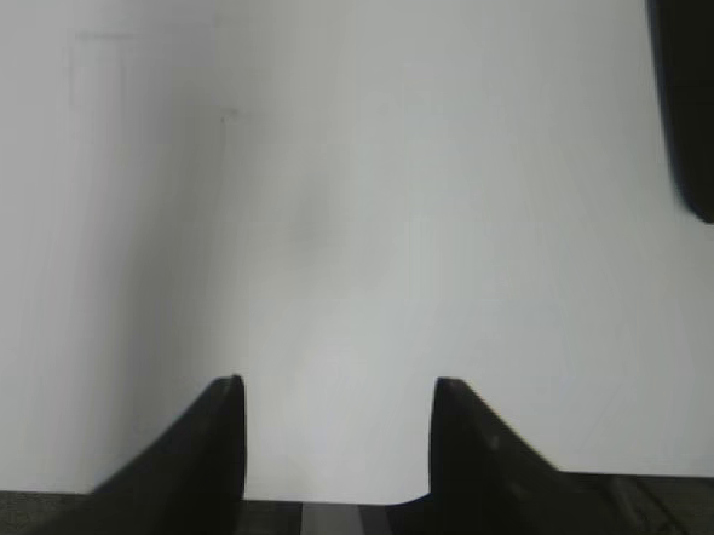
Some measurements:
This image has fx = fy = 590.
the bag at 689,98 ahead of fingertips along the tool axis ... 0.208 meters
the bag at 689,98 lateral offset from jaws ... 0.176 meters right
